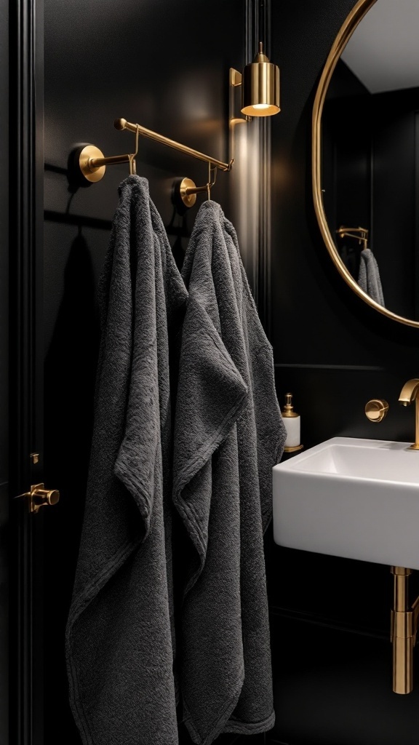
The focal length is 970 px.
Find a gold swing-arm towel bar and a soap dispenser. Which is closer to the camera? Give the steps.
Gold swing-arm towel bar: at (100, 161), depth ≈ 222.9 cm
Soap dispenser: at (292, 426), depth ≈ 288.6 cm
Compare the depths: 222.9 < 288.6
Closer: gold swing-arm towel bar
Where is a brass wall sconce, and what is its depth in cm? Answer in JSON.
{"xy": [258, 86], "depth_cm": 266.8}
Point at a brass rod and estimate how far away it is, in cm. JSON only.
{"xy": [171, 144], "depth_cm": 235.6}
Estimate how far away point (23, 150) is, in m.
2.059
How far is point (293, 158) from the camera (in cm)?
298.8
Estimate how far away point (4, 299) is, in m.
2.042
